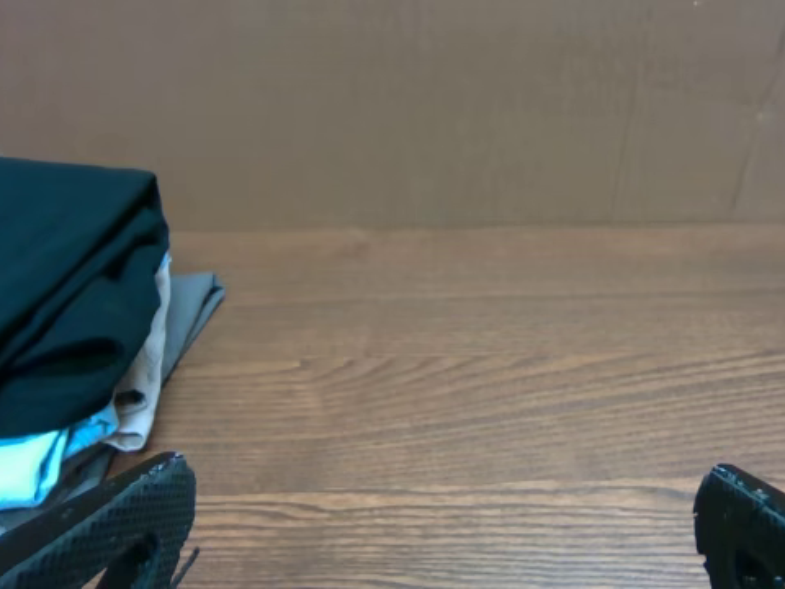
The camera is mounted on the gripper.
**Question:** Is the black fabric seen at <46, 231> positioned less than 20 centimeters from the arm's fingertips?
**Answer:** No

**Question:** How far ahead of the fingertips, along the approach axis, is the garment seen at <195, 288>, in cm? Tell me briefly.
**Answer:** 32.1 centimeters more.

**Question:** can u tell if the garment seen at <195, 288> is left or right of gripper
Tell me briefly.
**Answer:** That's left.

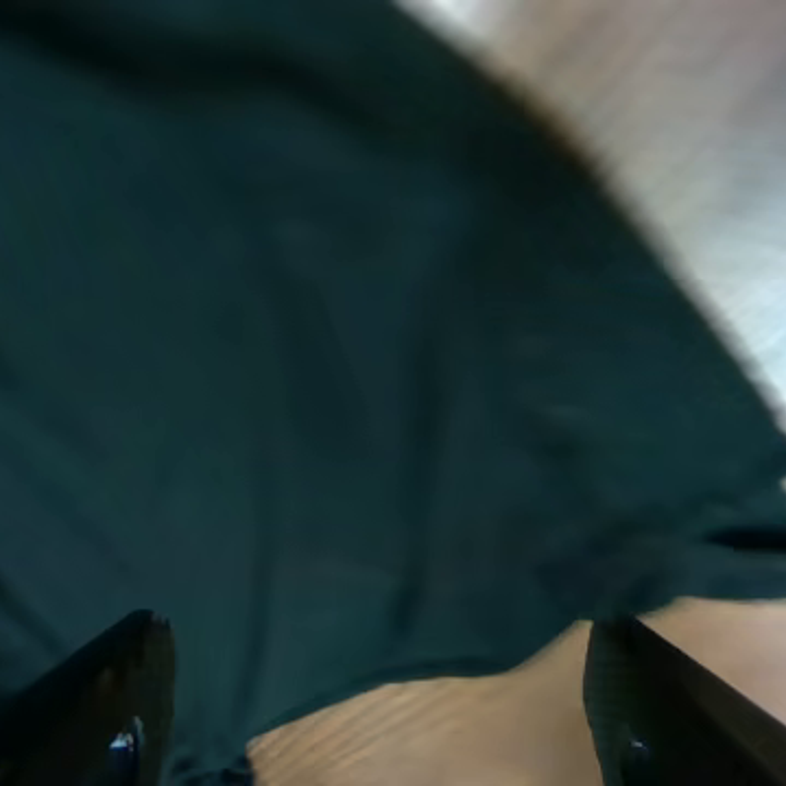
**Question:** Is the fabric seen at <193, 330> positioned less than 9 centimeters from the arm's fingertips?
**Answer:** No

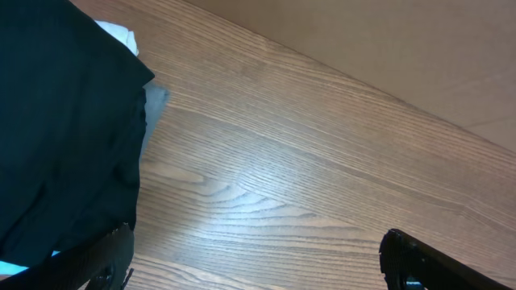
**Question:** Is the cloth seen at <74, 77> positioned less than 10 centimeters from the arm's fingertips?
**Answer:** No

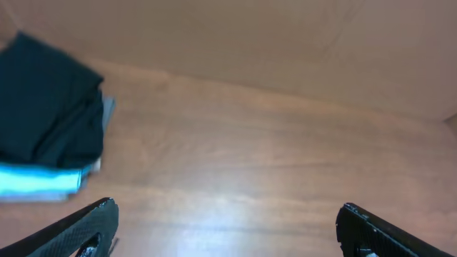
**Question:** Is the cloth seen at <51, 104> positioned less than 100 centimeters from the arm's fingertips?
**Answer:** Yes

